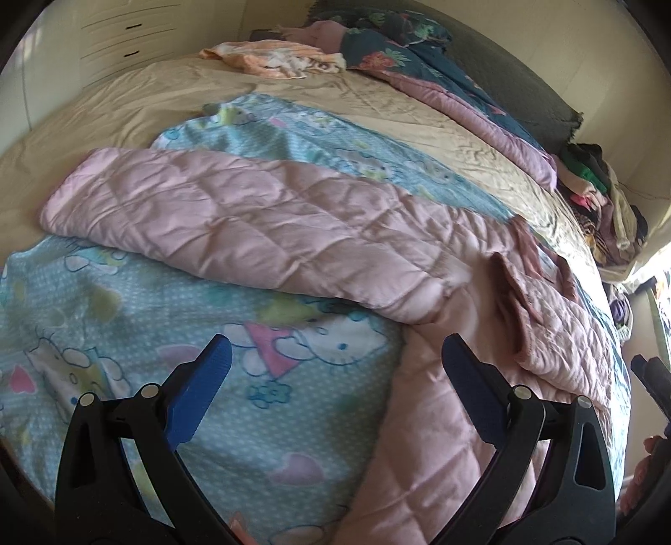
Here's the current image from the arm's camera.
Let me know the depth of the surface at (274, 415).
14.8 centimeters
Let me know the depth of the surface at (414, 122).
64.8 centimeters
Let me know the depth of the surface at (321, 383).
17.3 centimeters
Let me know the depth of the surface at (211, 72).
50.1 centimeters
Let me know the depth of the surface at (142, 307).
15.8 centimeters
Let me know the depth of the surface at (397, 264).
21.6 centimeters
